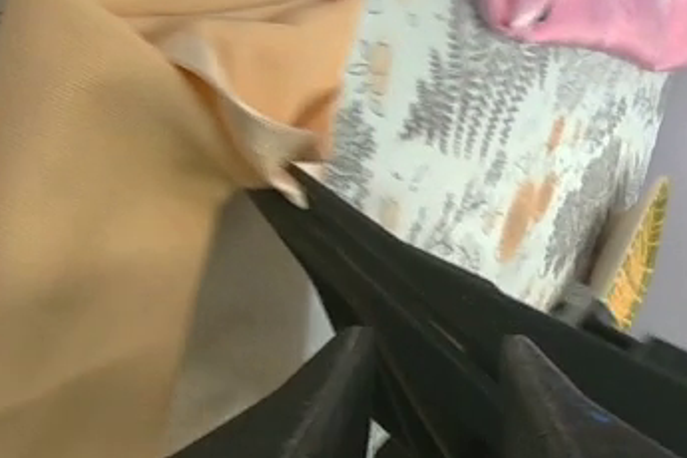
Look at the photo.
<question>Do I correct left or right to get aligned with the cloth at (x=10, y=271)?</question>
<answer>Left</answer>
